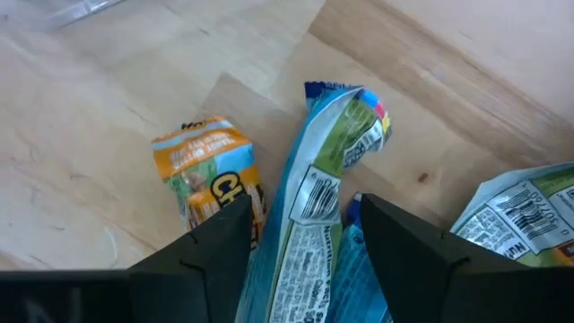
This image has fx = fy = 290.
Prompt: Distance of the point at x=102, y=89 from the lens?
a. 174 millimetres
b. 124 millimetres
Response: b

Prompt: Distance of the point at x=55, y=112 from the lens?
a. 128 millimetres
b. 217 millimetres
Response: a

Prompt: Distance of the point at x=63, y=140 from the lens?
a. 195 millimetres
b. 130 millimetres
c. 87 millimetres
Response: b

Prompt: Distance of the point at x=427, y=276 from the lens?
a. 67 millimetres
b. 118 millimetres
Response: a

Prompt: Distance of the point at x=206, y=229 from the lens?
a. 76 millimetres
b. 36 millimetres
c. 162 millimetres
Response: a

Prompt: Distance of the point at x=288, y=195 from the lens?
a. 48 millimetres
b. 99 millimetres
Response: b

